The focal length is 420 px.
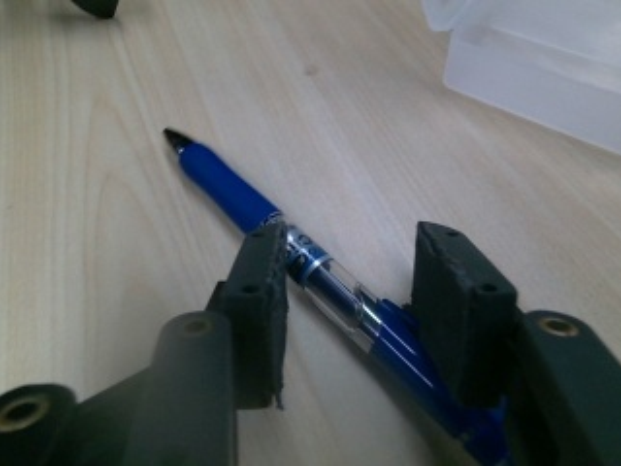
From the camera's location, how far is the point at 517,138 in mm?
137

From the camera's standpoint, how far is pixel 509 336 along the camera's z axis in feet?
0.228

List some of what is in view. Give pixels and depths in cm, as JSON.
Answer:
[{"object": "pen", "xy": [294, 245], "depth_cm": 9.8}]

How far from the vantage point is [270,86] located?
0.159 metres

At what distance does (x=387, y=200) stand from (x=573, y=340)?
0.073 m

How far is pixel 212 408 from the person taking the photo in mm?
51

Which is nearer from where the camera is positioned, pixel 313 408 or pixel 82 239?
pixel 313 408

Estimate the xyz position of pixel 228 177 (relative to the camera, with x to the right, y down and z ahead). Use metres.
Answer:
(-0.025, -0.017, 0.129)

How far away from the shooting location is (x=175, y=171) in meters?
0.141

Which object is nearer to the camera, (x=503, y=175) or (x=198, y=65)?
(x=503, y=175)

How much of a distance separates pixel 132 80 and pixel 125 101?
0.49 inches

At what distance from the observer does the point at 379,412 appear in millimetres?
98

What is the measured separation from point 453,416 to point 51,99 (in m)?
0.177

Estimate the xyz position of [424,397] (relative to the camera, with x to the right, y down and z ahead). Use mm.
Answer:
(24, 34, 88)

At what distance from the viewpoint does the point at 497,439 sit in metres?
0.074

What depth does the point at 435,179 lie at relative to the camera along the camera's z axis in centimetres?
13.1

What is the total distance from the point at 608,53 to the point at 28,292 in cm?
21.2

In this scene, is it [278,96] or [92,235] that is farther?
[278,96]
